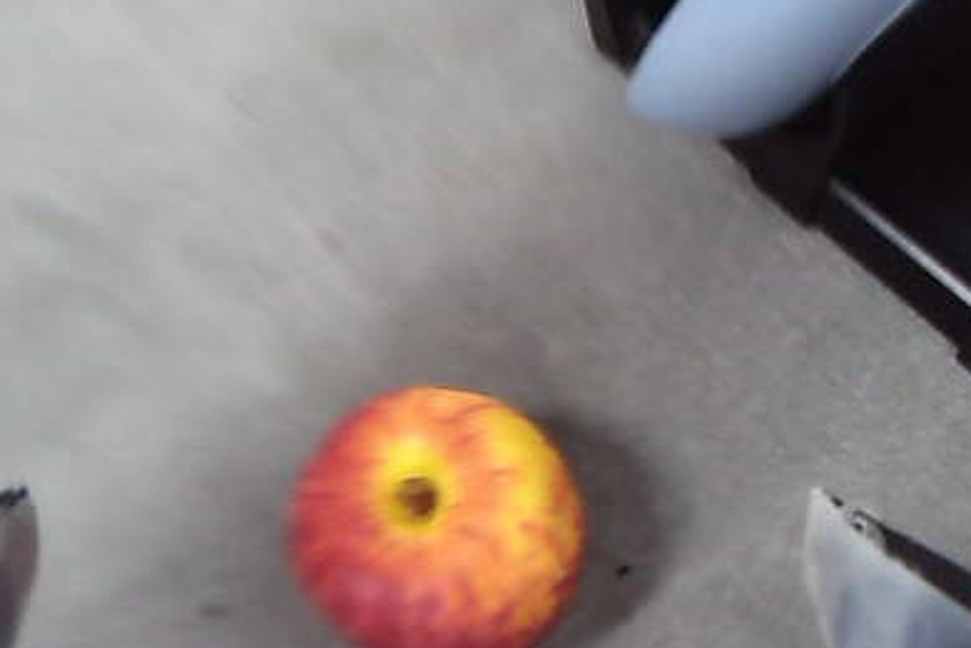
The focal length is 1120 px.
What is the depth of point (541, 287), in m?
0.345
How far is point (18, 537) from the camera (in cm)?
10.3
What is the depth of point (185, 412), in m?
0.360
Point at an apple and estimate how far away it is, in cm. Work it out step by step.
Position in the image: (436, 512)
Edges: (336, 426), (543, 634)
Size in pixels = sqrt((543 - 336)^2 + (634 - 426)^2) = 293 px
True size ≈ 7.1 cm
Distance = focal length * true size / size in pixels = 1120 * 7.1 / 293 = 27.1 cm
